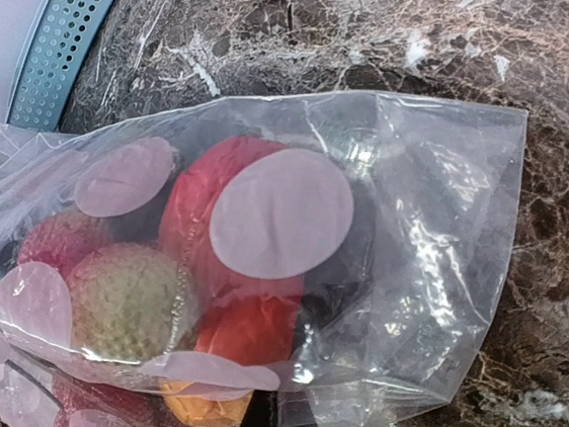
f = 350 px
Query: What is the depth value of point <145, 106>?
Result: 9.0 inches.
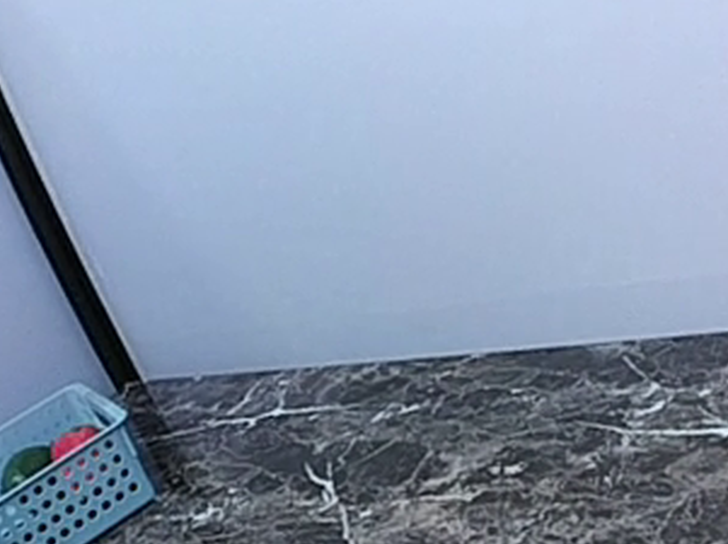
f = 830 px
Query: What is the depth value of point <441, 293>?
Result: 30.6 inches.
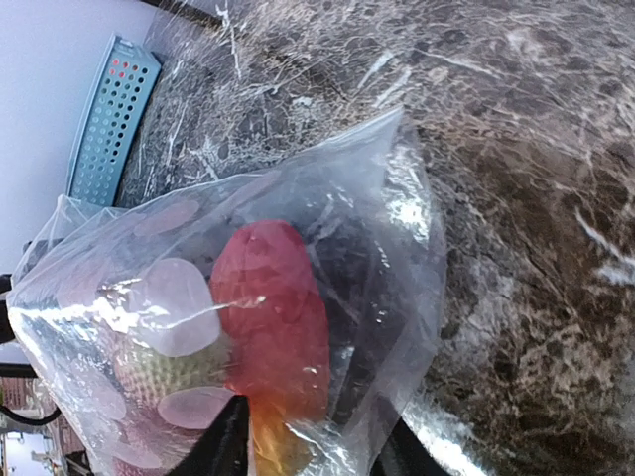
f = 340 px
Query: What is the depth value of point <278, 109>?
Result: 7.5 inches.
